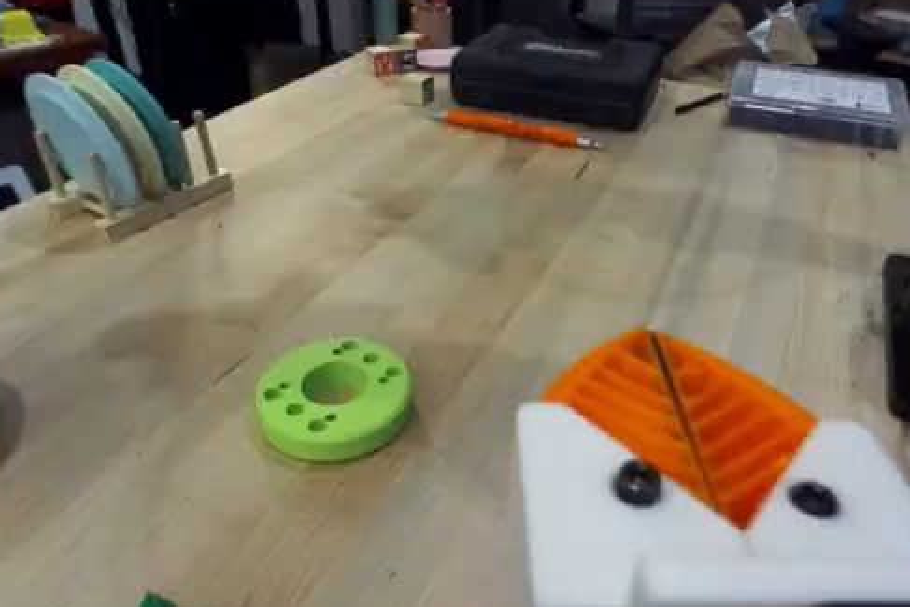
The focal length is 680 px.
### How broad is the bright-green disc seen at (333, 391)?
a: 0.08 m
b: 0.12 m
a

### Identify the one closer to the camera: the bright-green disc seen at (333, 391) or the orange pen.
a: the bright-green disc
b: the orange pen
a

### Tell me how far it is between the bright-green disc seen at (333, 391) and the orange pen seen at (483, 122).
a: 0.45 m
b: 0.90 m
a

